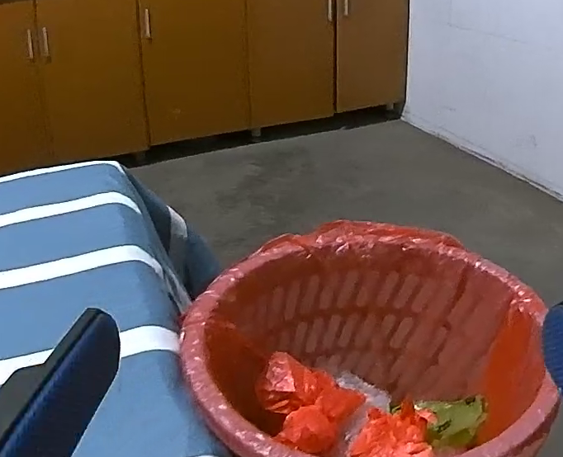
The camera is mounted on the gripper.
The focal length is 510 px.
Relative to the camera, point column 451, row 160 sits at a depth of 73.8 in.
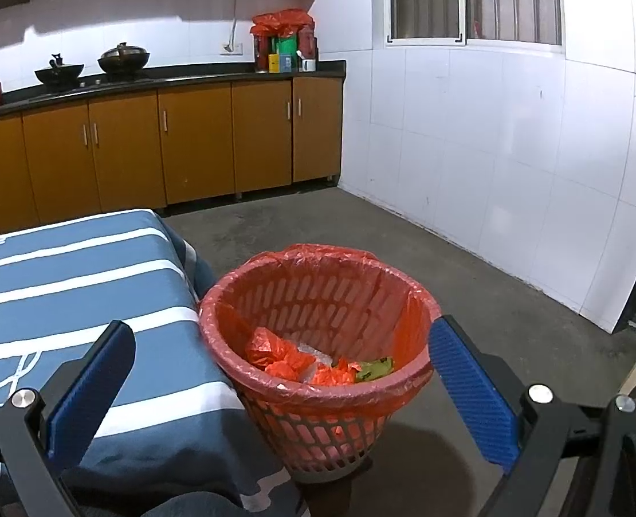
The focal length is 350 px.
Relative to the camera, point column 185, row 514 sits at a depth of 9.1 in.
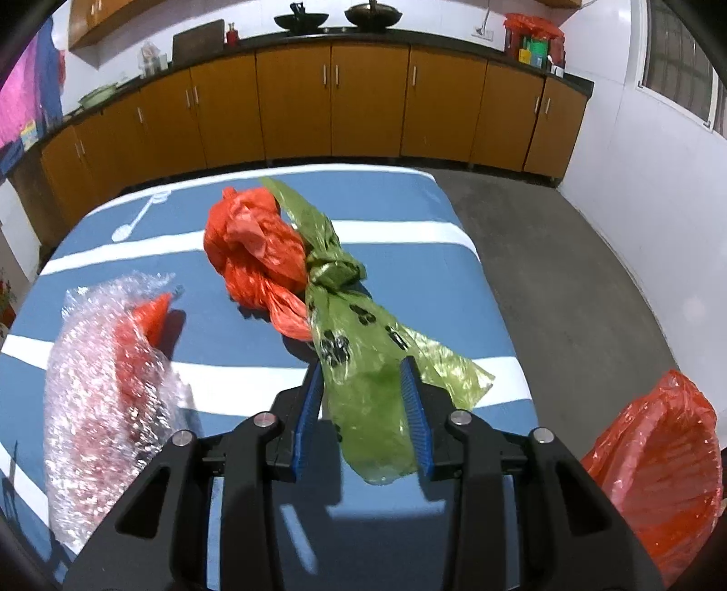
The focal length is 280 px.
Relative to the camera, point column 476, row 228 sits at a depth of 43.5 in.
